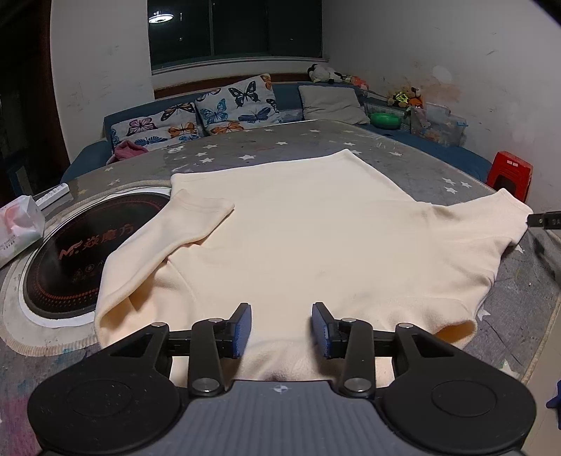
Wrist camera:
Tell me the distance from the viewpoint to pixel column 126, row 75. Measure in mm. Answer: 1311 mm
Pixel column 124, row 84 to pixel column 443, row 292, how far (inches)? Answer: 82.8 in
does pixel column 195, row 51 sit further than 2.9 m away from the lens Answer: no
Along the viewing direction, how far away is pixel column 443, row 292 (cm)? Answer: 16.7 cm
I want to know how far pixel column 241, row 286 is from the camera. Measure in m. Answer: 0.182 m
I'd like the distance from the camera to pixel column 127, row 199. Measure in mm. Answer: 333 mm
